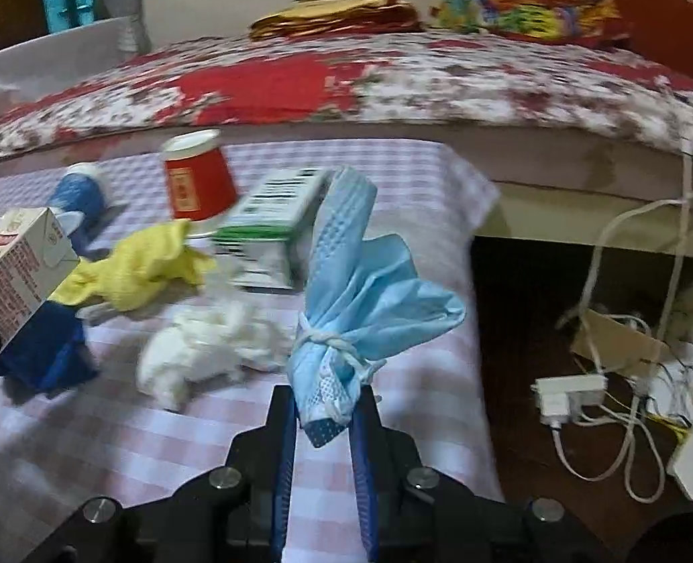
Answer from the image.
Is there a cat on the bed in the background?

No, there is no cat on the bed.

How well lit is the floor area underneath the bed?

Dark and shadowy

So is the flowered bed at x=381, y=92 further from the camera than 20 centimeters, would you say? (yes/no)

yes

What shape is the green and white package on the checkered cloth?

A rectangular box

